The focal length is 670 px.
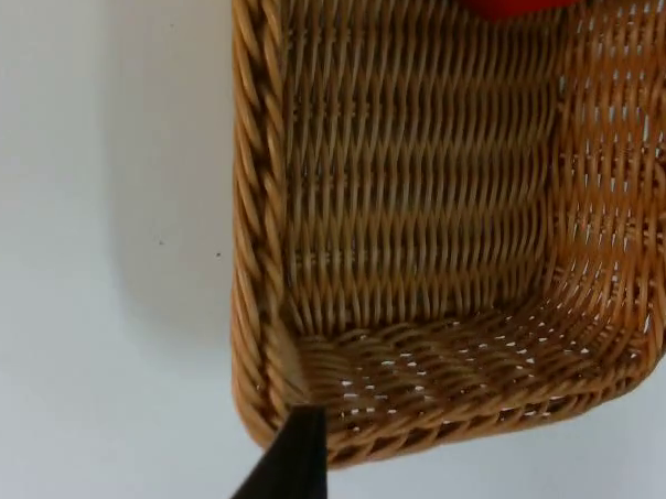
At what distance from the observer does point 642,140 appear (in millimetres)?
265

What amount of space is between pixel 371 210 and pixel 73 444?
14.1 cm

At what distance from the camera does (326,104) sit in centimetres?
25.1

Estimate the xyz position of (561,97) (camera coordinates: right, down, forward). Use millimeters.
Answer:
(97, -64, 289)

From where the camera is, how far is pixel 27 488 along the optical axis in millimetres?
246

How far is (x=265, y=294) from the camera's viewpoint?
0.197 meters

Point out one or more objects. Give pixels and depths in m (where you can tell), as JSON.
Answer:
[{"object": "basket", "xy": [426, 375], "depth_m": 0.249}, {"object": "cube", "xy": [513, 1]}]

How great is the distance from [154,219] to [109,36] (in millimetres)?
63

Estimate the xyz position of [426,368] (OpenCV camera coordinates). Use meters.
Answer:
(0.035, 0.045, 0.253)

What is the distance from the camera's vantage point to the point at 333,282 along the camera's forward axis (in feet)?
0.866

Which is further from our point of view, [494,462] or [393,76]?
[494,462]

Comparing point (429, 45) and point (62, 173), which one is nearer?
point (62, 173)

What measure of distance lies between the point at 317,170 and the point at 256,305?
74 mm

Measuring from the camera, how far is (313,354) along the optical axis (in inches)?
9.96

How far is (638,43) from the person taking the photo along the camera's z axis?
0.263 m

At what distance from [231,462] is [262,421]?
8.4 centimetres

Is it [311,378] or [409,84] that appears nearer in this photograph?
[311,378]

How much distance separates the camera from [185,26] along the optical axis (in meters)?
0.239
